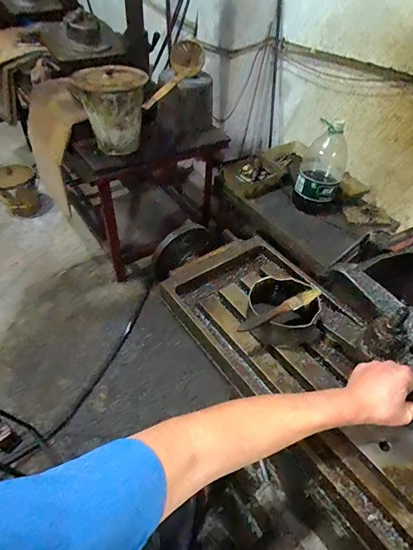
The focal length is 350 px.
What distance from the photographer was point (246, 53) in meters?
1.819

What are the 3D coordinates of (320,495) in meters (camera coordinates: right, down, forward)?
(0.147, 0.286, 0.452)

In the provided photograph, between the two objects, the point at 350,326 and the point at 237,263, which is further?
the point at 237,263

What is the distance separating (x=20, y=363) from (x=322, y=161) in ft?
4.907

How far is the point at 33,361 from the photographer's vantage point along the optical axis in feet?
4.694

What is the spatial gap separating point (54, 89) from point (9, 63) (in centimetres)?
55.4

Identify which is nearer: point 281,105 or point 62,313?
point 62,313

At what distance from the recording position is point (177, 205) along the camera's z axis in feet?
6.515

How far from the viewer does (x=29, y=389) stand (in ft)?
4.509

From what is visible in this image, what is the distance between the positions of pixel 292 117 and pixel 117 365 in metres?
1.583

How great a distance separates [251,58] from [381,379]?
190.7 cm

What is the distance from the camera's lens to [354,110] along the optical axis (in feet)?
5.186

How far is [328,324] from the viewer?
1.764ft

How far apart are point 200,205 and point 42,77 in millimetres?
1049

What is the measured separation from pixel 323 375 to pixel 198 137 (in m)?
1.297

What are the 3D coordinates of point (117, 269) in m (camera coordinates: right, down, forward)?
(-0.476, -0.027, 1.858)

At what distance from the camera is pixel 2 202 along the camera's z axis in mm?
1961

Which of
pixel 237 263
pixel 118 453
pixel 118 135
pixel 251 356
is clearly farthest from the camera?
pixel 118 135

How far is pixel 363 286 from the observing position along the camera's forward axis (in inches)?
24.25

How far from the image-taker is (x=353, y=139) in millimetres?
1630

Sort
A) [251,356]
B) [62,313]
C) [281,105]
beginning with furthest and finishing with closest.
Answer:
[281,105] → [62,313] → [251,356]

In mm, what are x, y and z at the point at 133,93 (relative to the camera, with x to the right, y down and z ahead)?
(-256, -634, 1214)

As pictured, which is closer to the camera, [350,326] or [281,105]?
[350,326]
